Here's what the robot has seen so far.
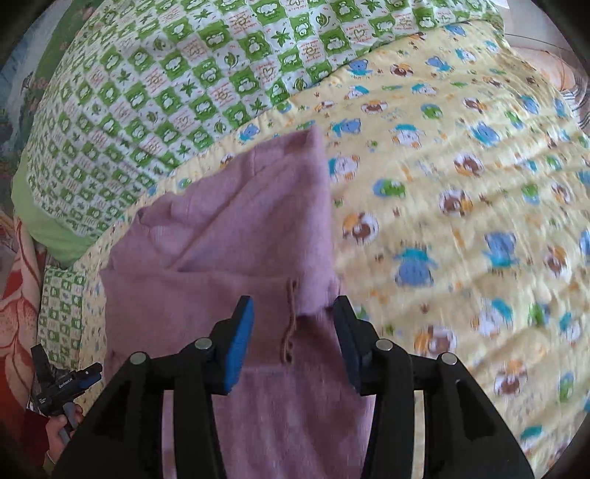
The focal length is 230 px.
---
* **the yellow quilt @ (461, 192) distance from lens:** 158 millimetres
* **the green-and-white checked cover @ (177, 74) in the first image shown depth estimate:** 243 millimetres
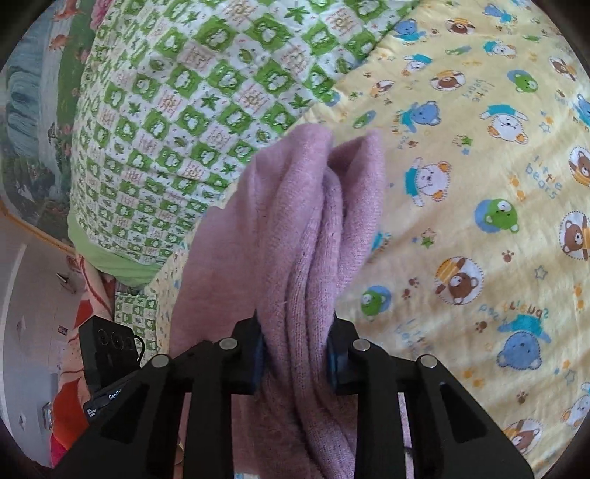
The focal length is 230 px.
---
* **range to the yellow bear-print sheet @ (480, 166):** 100 millimetres
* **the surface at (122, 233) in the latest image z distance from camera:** 451 millimetres
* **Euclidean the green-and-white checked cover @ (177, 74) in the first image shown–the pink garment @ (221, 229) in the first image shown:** 263 millimetres
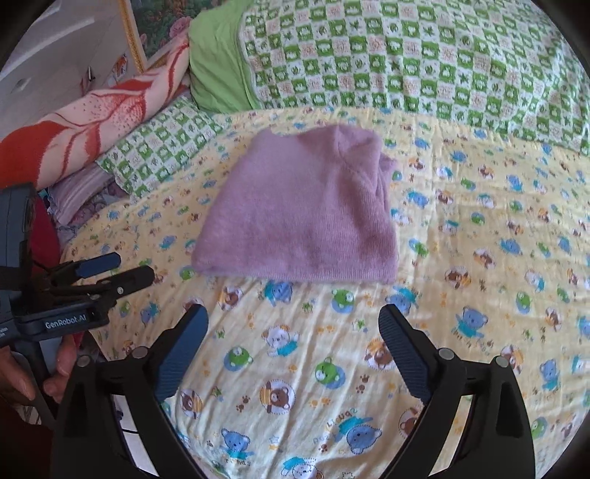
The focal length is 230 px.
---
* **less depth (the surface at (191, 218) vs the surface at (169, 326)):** The surface at (169, 326)
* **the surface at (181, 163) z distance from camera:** 546 millimetres
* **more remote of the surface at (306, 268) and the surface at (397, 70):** The surface at (397, 70)
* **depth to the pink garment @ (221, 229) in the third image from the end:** 247 millimetres
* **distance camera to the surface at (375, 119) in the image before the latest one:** 175 millimetres
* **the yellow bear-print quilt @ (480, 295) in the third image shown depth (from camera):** 169 millimetres
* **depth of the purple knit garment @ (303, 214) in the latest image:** 225 millimetres
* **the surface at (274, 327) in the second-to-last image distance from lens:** 88 millimetres
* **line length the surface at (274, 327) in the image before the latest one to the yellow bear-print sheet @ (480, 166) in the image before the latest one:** 151 millimetres
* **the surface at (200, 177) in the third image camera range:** 485 millimetres
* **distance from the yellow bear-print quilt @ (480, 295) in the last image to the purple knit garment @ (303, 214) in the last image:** 207 millimetres
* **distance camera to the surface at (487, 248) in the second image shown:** 96 millimetres
